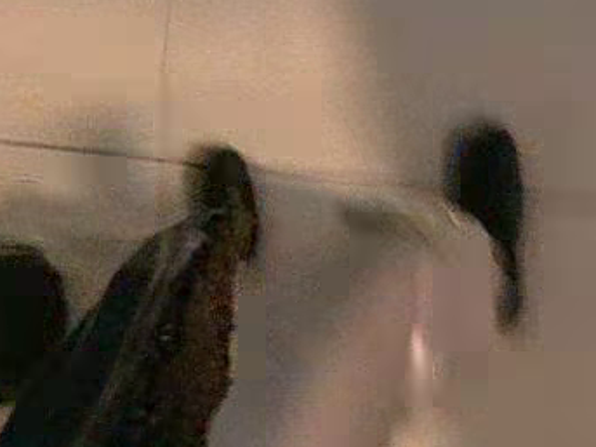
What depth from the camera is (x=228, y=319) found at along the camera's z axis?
110 mm

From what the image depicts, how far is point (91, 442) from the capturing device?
0.074m

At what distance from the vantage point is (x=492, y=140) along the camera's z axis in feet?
1.964

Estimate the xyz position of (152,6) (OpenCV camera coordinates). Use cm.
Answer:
(-14.6, -21.9, 70.9)

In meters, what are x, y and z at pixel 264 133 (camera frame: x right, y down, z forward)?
(-0.031, -0.087, 0.678)

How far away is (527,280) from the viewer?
597 mm

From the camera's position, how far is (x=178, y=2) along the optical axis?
2.286ft

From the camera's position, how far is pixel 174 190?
0.691 meters

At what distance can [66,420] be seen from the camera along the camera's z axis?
0.250ft

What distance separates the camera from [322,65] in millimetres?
650

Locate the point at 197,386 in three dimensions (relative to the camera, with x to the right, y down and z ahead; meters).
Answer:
(-0.012, 0.020, 0.094)

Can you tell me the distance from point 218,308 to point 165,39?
65.2cm

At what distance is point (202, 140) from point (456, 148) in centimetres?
24.8

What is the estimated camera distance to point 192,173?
27.01 inches
